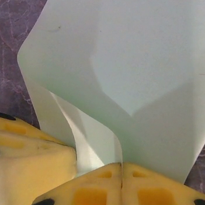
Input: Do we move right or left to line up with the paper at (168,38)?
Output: right
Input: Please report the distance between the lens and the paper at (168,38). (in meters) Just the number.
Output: 0.089
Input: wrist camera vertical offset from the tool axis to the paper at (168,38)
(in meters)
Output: 0.051 up
